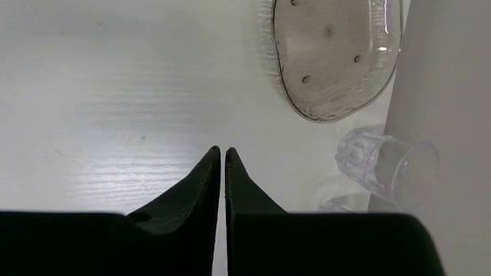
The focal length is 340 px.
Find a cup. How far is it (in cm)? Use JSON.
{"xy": [387, 159], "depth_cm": 29.5}
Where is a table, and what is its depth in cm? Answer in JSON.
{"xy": [79, 78], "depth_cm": 20.7}
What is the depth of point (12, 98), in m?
0.192
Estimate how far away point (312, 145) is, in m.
0.315
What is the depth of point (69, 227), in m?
0.033
